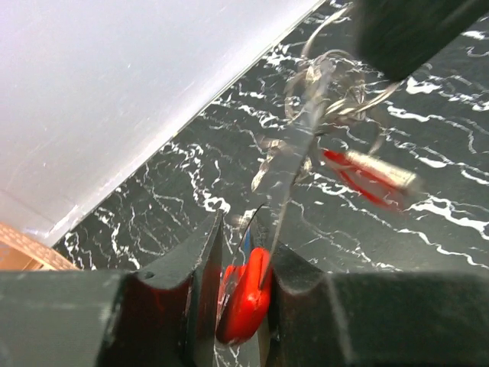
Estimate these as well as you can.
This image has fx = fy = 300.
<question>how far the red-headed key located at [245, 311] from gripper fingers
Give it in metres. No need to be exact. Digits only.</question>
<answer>0.07</answer>
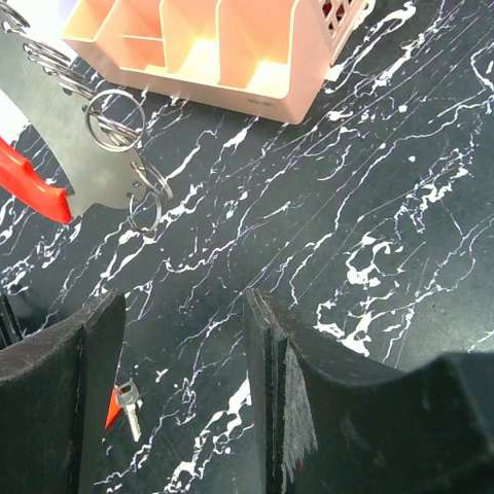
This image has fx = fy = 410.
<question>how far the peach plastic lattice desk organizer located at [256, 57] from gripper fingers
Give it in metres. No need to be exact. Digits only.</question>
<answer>0.36</answer>
